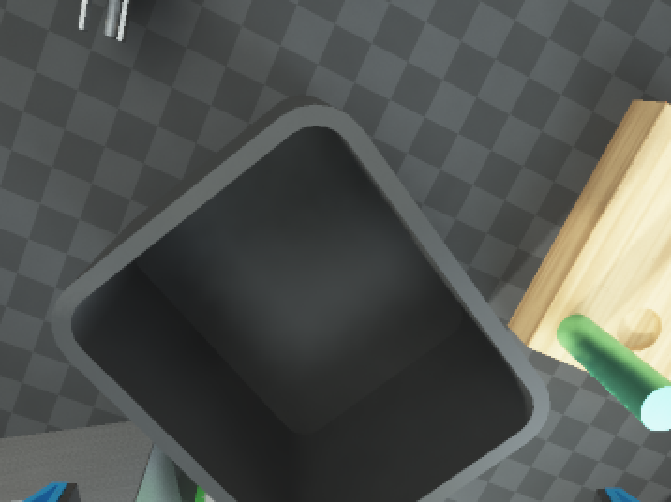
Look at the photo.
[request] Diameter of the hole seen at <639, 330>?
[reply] 2 centimetres
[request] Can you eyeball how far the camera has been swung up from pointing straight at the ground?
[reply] 15°
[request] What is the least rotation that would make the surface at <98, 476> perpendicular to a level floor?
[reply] 0°
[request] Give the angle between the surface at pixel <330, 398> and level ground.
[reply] 0°
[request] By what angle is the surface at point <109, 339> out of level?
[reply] 90°
